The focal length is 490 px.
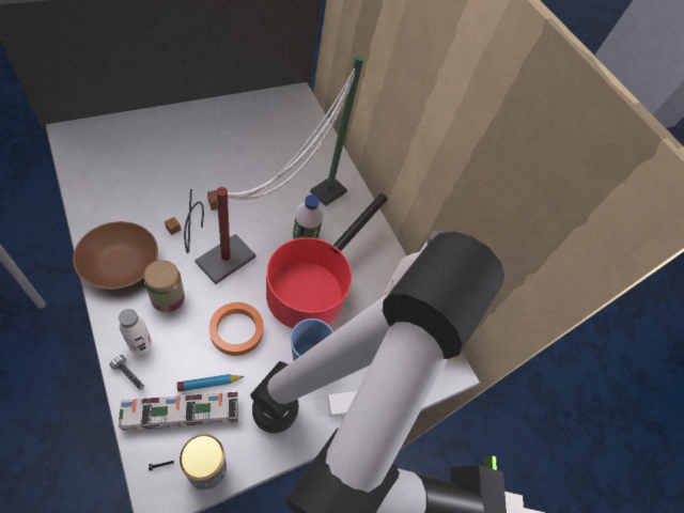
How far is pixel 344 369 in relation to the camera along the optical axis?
1.682 feet

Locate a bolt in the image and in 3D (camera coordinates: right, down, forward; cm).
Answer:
(125, 370), at (-39.2, 20.6, 88.9)

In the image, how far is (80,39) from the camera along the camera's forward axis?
1.040m

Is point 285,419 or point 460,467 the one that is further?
point 285,419

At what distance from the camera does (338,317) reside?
103.7 centimetres

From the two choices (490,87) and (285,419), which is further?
(285,419)

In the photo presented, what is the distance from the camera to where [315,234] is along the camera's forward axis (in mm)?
1073

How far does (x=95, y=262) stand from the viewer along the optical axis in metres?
1.002

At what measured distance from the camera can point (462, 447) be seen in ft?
5.885

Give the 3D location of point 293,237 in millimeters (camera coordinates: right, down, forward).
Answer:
(-110, -42, 1106)

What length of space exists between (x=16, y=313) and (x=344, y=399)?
145.5cm

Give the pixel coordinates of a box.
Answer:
(177, 410)

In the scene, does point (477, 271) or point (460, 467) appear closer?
point (477, 271)

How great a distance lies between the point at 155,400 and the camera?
2.800ft

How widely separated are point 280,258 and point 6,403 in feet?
4.055

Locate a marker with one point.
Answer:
[206,382]

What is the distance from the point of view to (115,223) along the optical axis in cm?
101.9

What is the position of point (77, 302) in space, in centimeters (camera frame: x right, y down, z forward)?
(-98.7, 17.4, 183.2)

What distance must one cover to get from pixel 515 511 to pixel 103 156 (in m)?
1.101

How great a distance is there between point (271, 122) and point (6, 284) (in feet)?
4.156
